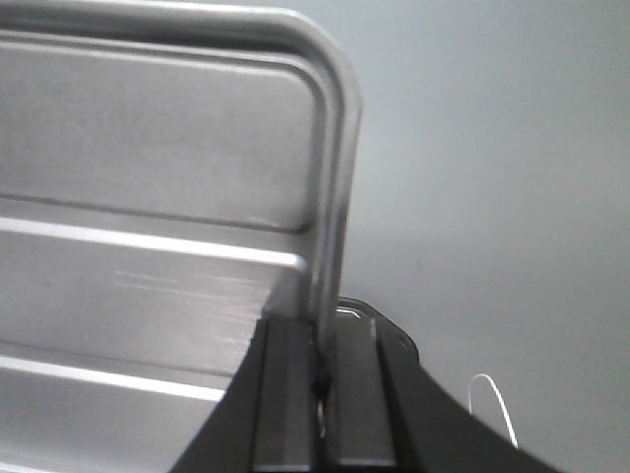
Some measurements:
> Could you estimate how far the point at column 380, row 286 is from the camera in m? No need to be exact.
Approx. 0.94 m.
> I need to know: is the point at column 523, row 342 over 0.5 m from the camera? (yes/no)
Yes.
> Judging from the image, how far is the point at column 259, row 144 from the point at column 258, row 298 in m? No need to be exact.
Approx. 0.04 m.
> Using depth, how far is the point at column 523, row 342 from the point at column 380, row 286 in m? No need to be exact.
Approx. 0.28 m.
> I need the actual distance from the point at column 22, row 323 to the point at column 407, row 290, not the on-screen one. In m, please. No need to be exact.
Approx. 0.83 m.
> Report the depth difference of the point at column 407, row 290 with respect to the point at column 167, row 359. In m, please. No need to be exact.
Approx. 0.78 m.
